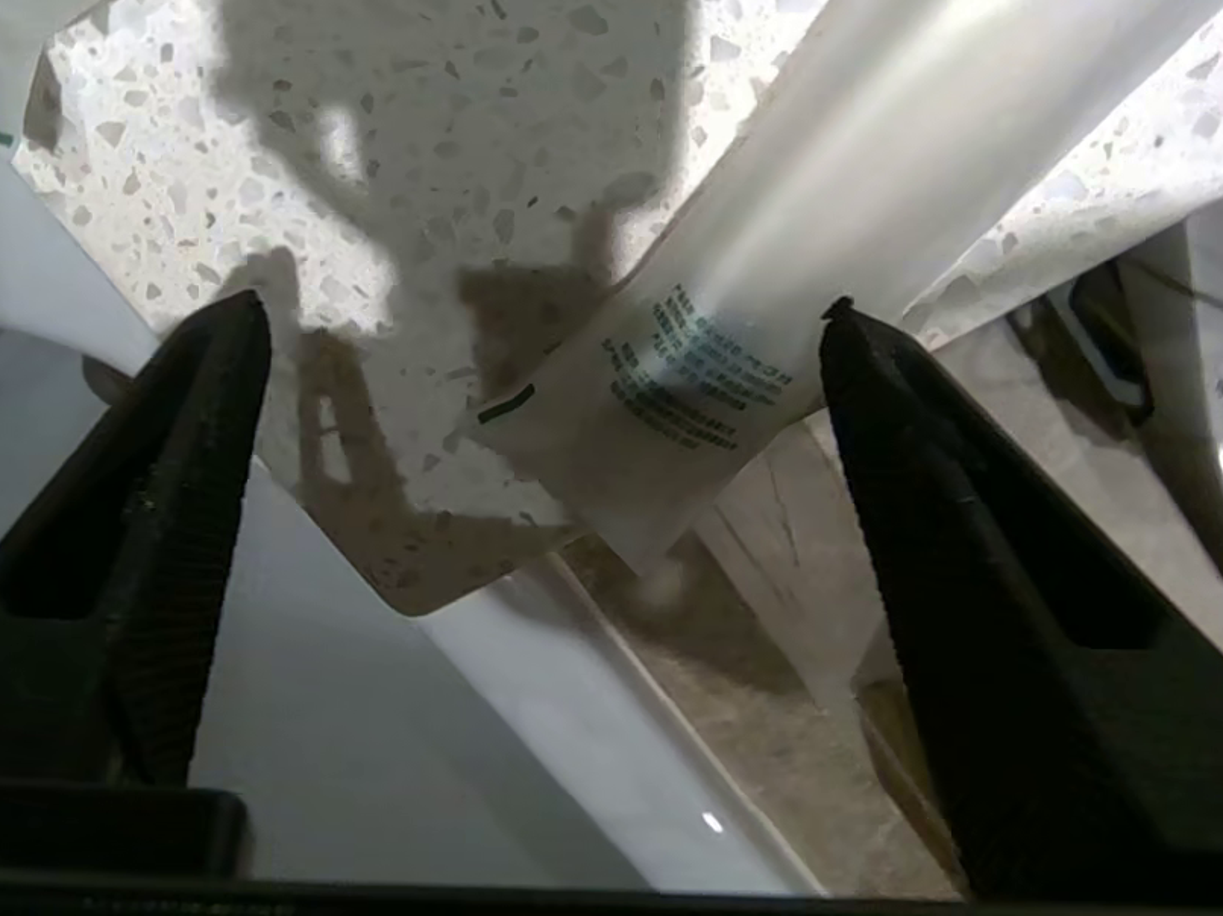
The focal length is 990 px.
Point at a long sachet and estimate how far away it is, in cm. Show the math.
Location: (859, 126)
Opposite edges: (823, 11), (1013, 207)
Span in the image = sqrt((1013 - 823)**2 + (207 - 11)**2) = 273 px
Actual span ~ 3.5 cm
Depth = focal length * actual span / span in the image = 990 * 3.5 / 273 = 12.7 cm
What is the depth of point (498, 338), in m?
0.150
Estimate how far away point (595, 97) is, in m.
0.135
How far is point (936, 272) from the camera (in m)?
0.131
